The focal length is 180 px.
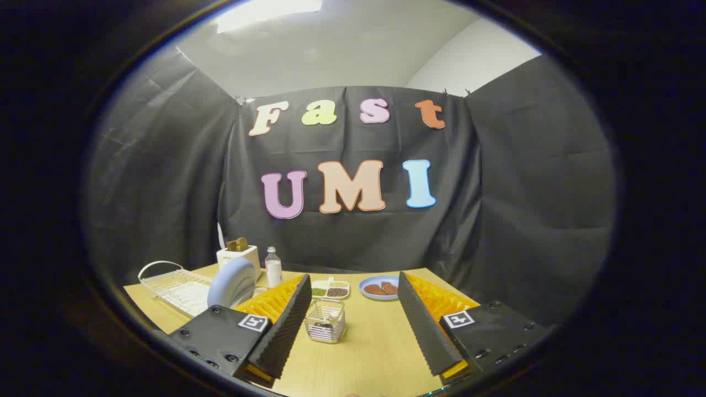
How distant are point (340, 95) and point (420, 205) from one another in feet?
3.32

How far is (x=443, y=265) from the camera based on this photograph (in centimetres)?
85.4

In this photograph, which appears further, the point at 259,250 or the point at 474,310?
the point at 259,250

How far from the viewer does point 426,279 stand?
2.138ft

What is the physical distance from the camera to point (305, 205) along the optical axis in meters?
0.96

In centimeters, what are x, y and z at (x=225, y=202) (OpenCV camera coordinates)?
(-83.6, -2.5, 91.9)

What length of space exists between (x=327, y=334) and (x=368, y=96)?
140.7 cm

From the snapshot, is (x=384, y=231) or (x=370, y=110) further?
(x=370, y=110)

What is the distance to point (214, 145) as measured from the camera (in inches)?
32.32

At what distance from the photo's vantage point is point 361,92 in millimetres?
1041

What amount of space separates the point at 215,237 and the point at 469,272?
61.94 inches

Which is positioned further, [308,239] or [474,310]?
[308,239]

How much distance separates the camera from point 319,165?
97.8 centimetres

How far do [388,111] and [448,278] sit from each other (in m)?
1.21

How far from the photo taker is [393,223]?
91.7 cm

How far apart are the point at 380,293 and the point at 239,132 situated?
135.9cm

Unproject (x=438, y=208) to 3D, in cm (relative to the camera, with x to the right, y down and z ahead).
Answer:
(42.8, 1.9, 89.2)

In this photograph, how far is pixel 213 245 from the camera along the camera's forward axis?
0.81m

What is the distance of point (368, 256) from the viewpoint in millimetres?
917

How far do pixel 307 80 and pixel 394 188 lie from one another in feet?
6.26

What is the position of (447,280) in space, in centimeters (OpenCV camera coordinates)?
(49.4, 47.9, 83.4)
